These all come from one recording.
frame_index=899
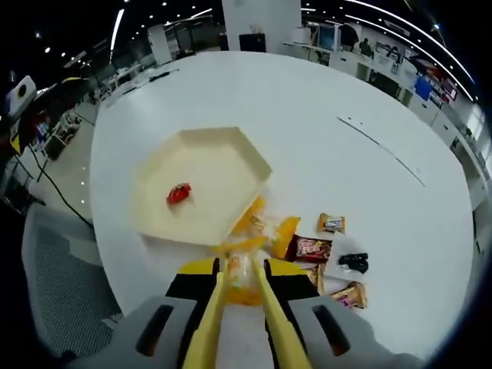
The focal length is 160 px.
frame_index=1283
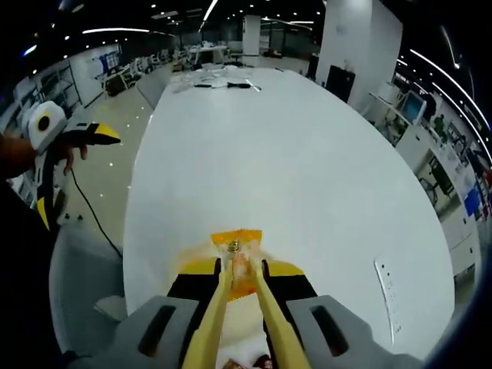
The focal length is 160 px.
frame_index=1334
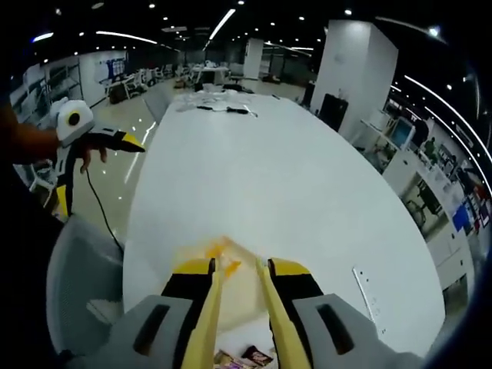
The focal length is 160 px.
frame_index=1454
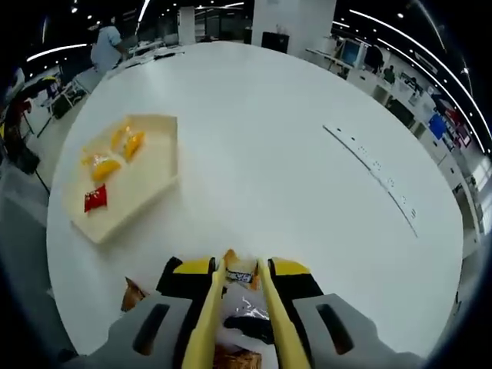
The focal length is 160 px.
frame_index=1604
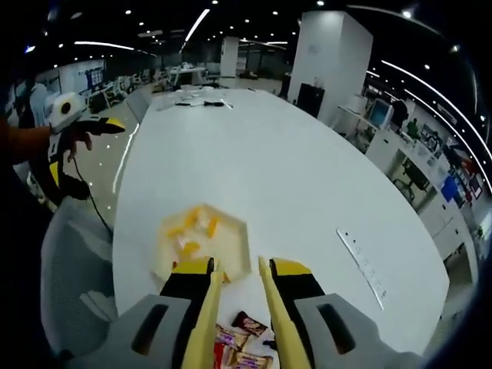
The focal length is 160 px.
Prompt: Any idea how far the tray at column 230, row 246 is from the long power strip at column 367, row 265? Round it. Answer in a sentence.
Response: The distance of the tray at column 230, row 246 from the long power strip at column 367, row 265 is about 38 centimetres.

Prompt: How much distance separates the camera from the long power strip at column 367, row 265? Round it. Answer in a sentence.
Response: The long power strip at column 367, row 265 lies at roughly 31 centimetres from the camera.

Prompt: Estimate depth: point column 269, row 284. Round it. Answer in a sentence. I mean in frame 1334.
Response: Along the camera's viewing axis, point column 269, row 284 is 7 centimetres out.

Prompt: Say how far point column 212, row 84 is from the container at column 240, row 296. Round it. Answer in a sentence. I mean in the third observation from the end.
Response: The distance from point column 212, row 84 to the container at column 240, row 296 is 568 centimetres.

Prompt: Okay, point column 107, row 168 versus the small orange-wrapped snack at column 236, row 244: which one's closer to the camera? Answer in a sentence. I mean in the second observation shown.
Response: Of the two, point column 107, row 168 and the small orange-wrapped snack at column 236, row 244, the one nearest the camera is the small orange-wrapped snack at column 236, row 244.

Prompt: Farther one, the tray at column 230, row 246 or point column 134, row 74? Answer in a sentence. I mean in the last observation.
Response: Of the pair the tray at column 230, row 246 and point column 134, row 74, the one farther out is point column 134, row 74.

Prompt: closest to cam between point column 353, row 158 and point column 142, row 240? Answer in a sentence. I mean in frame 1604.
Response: Between point column 142, row 240 and point column 353, row 158, the nearer to the camera turns out to be point column 142, row 240.

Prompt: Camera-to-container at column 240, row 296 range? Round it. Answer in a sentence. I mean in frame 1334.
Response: The camera is separated from the container at column 240, row 296 by 28 centimetres.

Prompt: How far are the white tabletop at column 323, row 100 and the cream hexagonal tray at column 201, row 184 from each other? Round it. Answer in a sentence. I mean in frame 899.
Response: Measured in 3D, the distance from the white tabletop at column 323, row 100 to the cream hexagonal tray at column 201, row 184 is 41 centimetres.

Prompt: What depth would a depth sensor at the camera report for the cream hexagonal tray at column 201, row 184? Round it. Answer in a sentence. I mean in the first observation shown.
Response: The cream hexagonal tray at column 201, row 184 has a depth from the camera of 24 centimetres.

